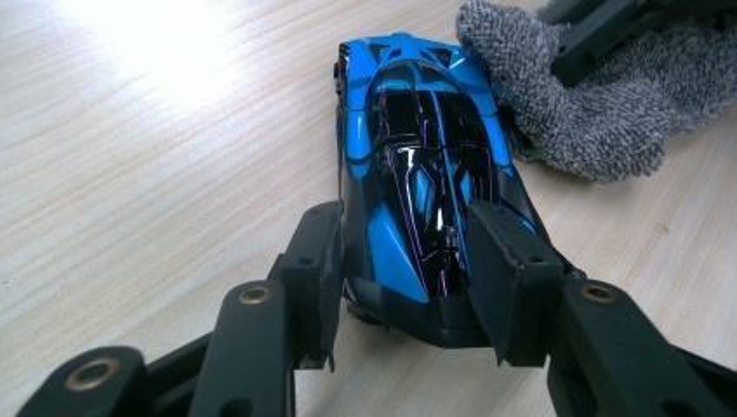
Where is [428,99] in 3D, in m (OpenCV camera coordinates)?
(0.019, -0.035, 0.121)

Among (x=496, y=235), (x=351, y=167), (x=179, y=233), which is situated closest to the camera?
(x=496, y=235)

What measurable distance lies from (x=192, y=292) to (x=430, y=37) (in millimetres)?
181

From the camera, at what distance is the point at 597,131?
15.0 centimetres

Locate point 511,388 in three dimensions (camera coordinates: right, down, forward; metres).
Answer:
(0.046, 0.058, 0.120)

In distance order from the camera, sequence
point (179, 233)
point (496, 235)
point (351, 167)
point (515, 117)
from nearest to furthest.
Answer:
point (496, 235), point (351, 167), point (179, 233), point (515, 117)

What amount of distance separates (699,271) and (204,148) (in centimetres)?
20.8

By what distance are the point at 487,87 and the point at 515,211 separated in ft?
0.243

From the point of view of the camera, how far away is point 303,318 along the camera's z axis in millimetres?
73

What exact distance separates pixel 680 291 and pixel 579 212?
0.150 ft

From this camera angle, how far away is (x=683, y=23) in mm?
150

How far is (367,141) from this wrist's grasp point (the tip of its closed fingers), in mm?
30

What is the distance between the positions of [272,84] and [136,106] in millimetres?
60

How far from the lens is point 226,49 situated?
192 mm

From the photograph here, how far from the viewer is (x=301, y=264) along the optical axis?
72 mm

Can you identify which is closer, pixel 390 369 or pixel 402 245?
pixel 402 245

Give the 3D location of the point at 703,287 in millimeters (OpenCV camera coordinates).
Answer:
(130, 31, 146)

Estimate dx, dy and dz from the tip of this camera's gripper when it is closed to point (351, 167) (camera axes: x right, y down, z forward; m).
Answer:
(-0.015, -0.020, -0.003)

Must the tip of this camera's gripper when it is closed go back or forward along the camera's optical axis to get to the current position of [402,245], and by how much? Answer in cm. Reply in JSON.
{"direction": "back", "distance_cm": 1.8}

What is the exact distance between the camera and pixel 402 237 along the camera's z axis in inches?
3.79

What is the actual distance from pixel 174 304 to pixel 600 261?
157mm

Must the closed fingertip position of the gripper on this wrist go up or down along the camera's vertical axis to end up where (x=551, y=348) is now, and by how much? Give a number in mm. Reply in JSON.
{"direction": "down", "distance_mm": 19}

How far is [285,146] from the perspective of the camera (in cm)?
16.3

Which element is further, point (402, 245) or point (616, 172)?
point (616, 172)

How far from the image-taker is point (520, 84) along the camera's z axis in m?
0.150

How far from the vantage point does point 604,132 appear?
0.485 feet

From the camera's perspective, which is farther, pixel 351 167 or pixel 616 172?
pixel 616 172
